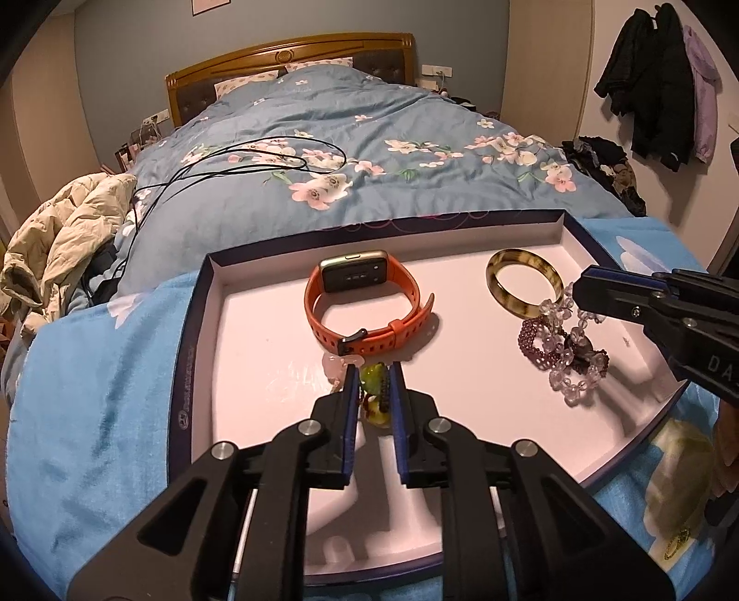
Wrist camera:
What's the z-distance of pixel (x=468, y=178) from the camera?
1) 0.545m
2) 0.274m
1
Which has the lower depth value, pixel (x=542, y=326) or pixel (x=332, y=245)?
1) pixel (x=332, y=245)
2) pixel (x=542, y=326)
2
If you stretched a string from pixel (x=406, y=290) straight to pixel (x=594, y=270), how long would it be?
1) 0.065m
2) 0.352m
3) 0.114m
4) 0.200m
3
